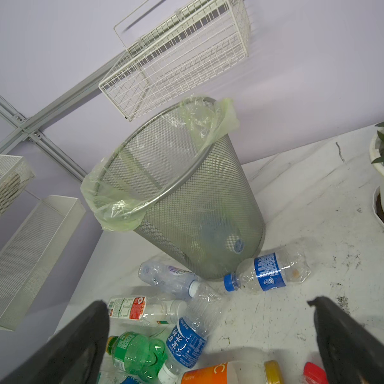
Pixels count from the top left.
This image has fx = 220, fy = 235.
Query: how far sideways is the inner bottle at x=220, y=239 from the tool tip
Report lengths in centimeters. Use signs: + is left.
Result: -2.6
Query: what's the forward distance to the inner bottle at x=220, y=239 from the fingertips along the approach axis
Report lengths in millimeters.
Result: 237
